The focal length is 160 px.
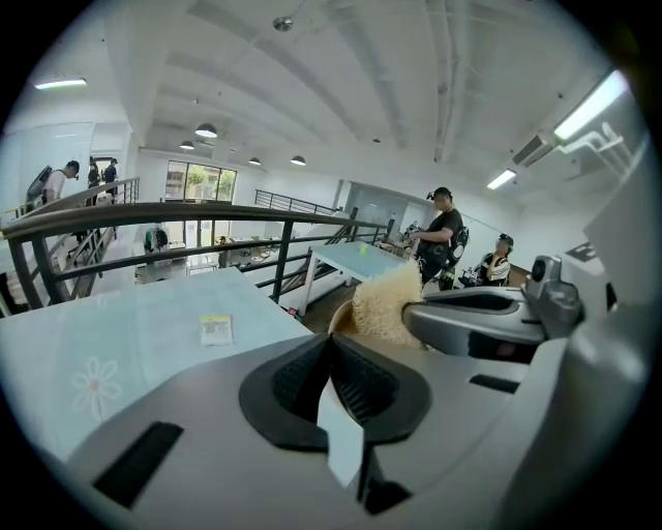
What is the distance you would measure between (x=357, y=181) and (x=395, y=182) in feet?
4.172

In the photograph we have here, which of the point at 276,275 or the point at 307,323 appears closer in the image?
the point at 276,275

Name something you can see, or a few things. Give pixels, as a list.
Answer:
- round brown wooden bowl (338, 317)

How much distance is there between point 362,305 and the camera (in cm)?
14.2

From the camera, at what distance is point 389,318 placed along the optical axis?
0.130m

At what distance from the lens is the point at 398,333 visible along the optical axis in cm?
12.4

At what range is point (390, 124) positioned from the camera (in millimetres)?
3072

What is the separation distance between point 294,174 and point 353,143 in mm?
2628

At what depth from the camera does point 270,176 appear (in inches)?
249.14

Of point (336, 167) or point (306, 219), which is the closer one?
point (306, 219)

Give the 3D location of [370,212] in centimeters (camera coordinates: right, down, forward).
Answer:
(158.1, -175.6, 564.6)

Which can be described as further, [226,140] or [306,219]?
[226,140]

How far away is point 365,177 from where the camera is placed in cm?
481.3

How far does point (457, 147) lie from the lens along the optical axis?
2586mm

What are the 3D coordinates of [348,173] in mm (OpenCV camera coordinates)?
(670, -2997, 5024)

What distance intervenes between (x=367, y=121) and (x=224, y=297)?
16.294 feet

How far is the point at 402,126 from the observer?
297.5cm

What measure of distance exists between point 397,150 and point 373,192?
166.4 centimetres
